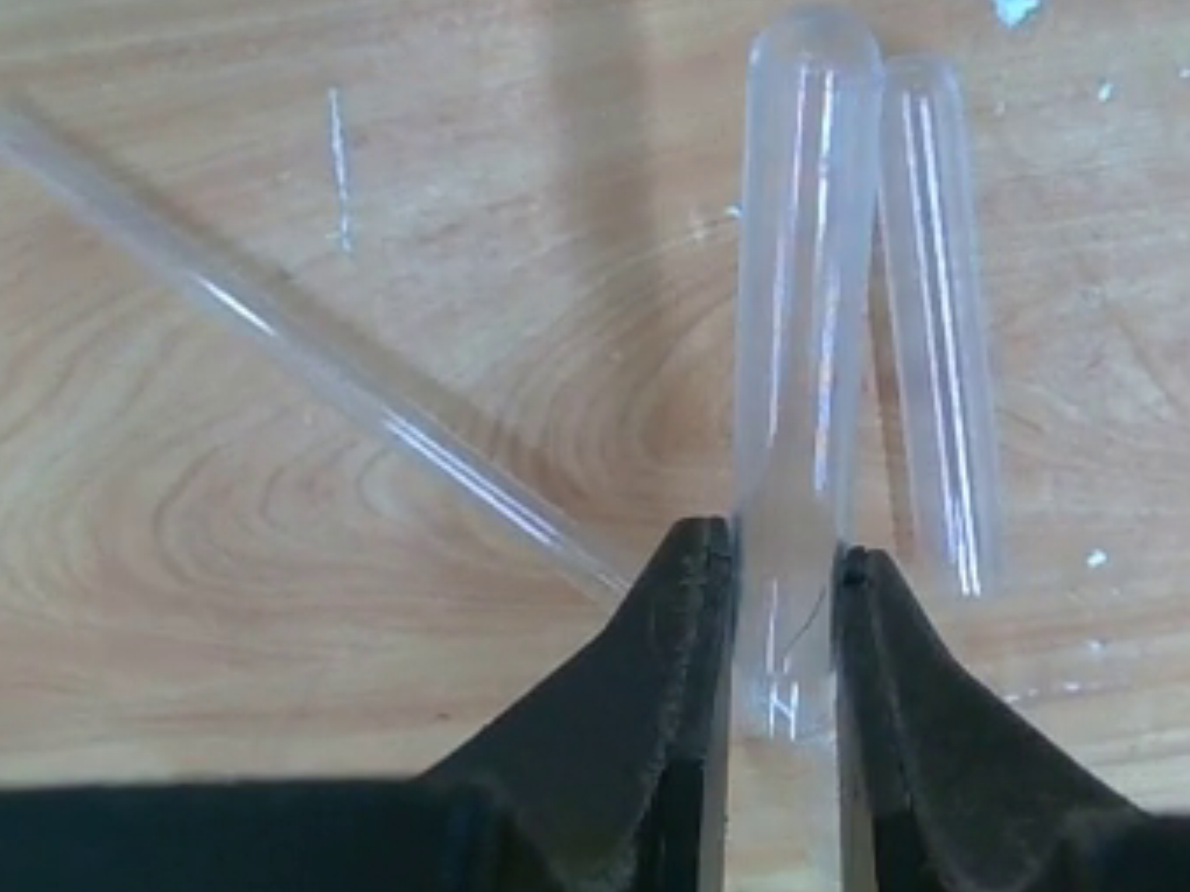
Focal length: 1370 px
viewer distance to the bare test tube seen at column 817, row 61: 0.183 m.
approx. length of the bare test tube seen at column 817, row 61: 0.106 m.
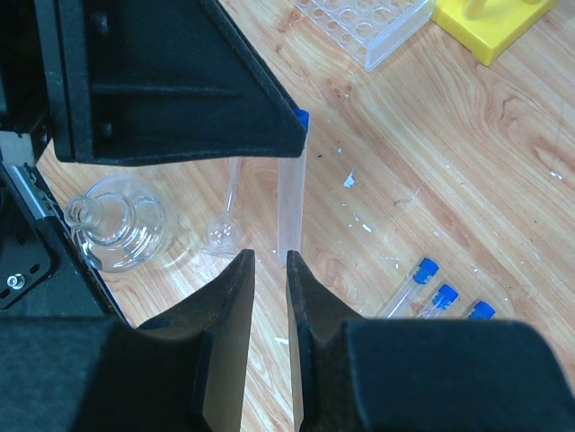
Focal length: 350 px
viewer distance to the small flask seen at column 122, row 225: 0.254 m.
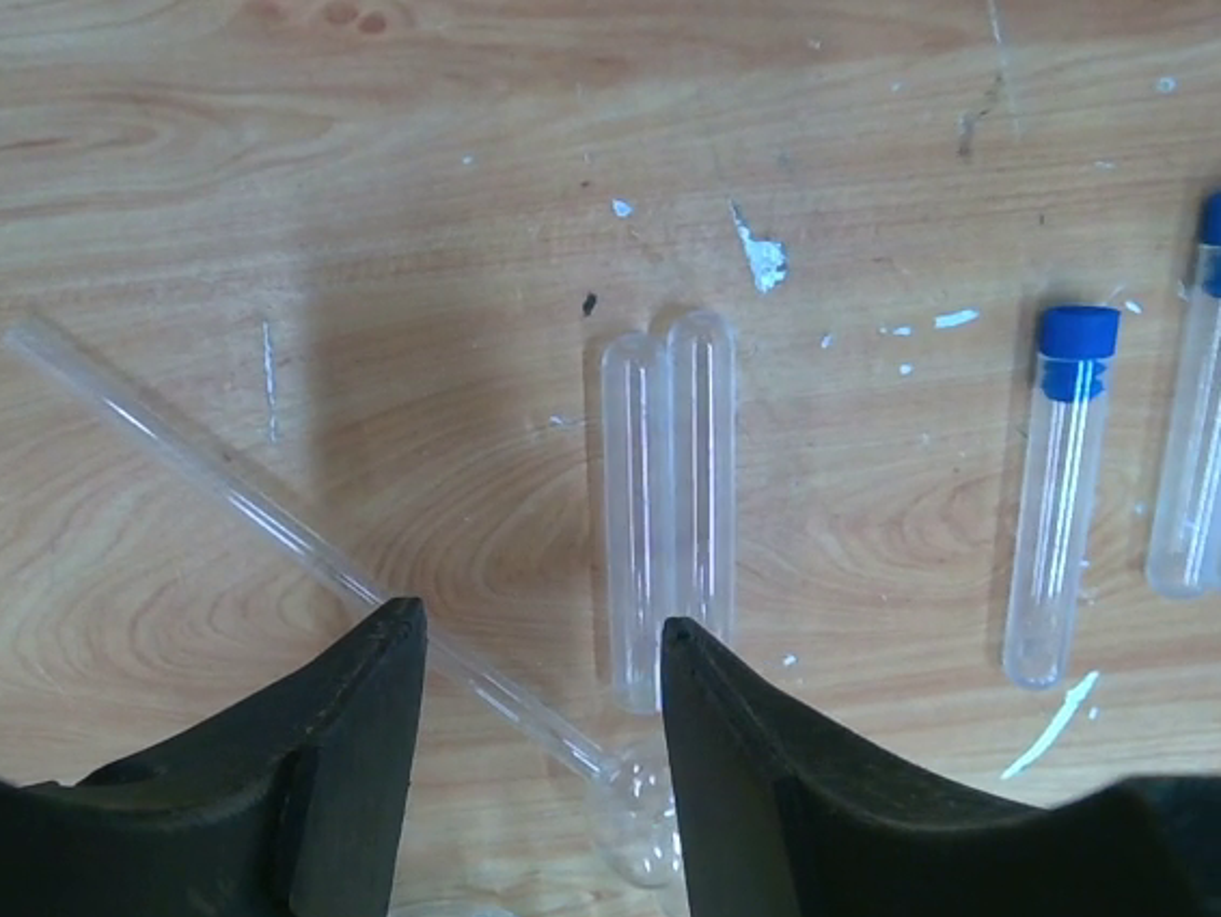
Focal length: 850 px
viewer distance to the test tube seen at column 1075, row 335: 0.159 m.
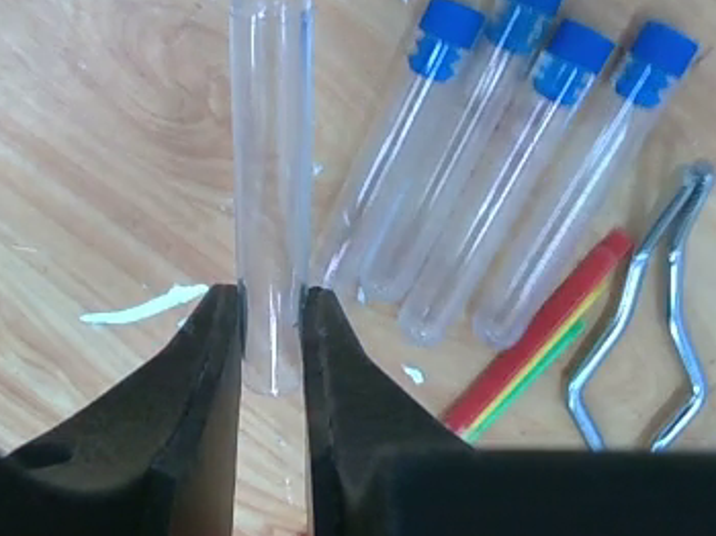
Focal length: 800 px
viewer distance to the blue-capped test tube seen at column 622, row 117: 0.185 m.
